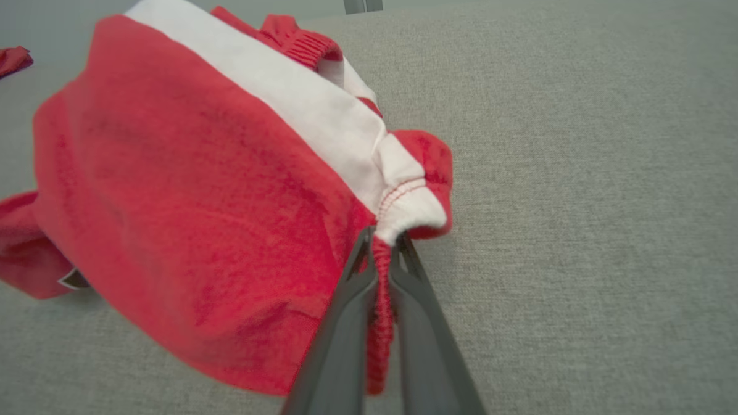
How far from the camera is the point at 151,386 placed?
0.403 ft

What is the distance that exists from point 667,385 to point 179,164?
189 mm

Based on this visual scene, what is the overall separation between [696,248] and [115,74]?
0.242 meters

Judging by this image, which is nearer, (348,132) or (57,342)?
(348,132)

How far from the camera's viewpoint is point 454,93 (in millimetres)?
203

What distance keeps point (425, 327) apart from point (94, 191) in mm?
117

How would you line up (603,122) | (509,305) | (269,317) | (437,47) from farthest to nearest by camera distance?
(437,47) → (603,122) → (509,305) → (269,317)

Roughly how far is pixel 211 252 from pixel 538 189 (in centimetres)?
14.7

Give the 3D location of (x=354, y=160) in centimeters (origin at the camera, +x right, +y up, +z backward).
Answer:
(-0.5, 1.7, -11.0)

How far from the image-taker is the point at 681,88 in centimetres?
18.4

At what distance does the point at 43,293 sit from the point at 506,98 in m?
0.267

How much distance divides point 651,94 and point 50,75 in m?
0.566

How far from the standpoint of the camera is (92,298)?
0.483 feet

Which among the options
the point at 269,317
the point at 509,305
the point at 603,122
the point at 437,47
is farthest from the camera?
the point at 437,47

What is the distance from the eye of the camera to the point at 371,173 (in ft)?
0.362

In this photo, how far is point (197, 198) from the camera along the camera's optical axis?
104 millimetres

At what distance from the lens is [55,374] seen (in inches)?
5.13

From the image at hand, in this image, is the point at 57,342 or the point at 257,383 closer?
the point at 257,383

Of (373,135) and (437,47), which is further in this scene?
(437,47)

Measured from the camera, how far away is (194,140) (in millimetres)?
106

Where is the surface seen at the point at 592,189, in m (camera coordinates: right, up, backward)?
(0.110, 0.009, -0.147)

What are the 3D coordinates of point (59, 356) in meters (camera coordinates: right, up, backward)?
(-0.145, -0.069, -0.134)

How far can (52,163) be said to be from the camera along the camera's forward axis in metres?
0.112
